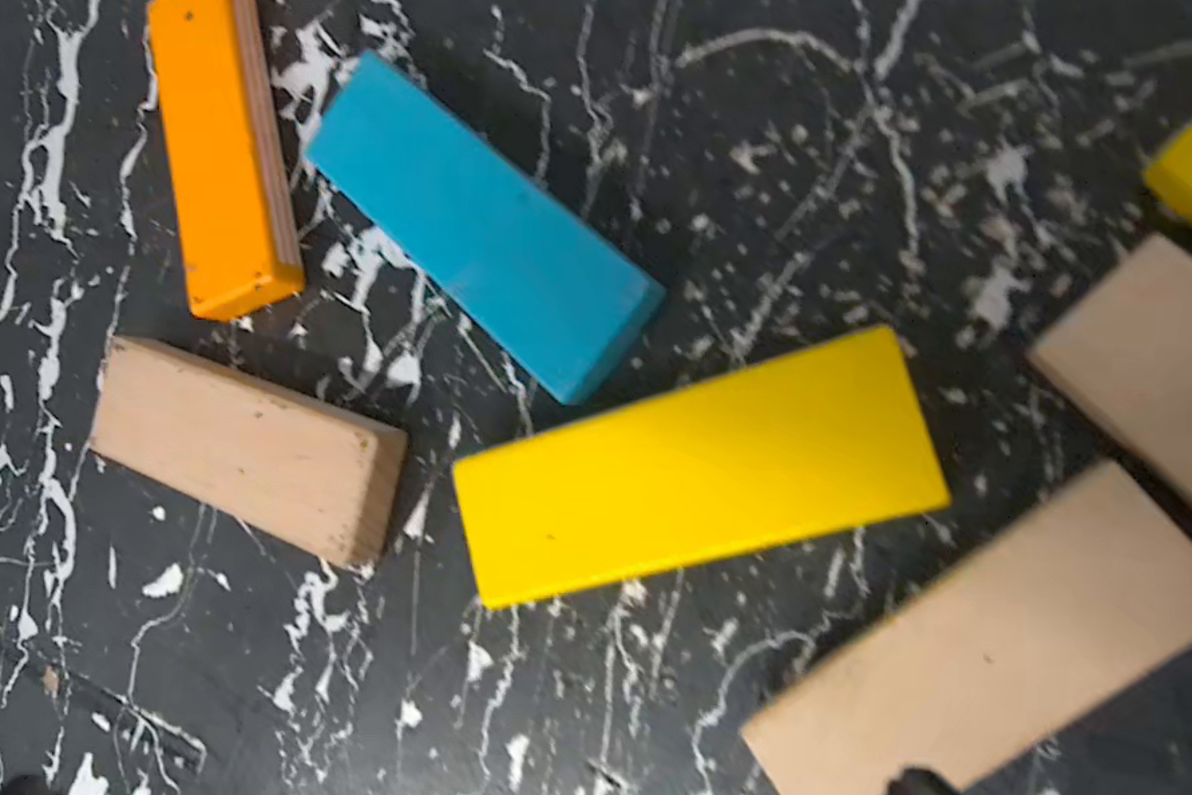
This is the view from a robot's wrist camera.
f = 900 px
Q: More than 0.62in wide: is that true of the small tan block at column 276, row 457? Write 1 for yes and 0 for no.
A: 1
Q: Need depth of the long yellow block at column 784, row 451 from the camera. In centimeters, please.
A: About 16.3cm
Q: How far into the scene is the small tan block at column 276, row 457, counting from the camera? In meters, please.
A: About 0.216m
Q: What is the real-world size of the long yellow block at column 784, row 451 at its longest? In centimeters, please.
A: About 9.0cm
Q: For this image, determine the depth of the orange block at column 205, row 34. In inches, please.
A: About 9.6in
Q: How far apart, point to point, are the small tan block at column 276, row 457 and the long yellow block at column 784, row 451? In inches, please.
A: About 4.6in
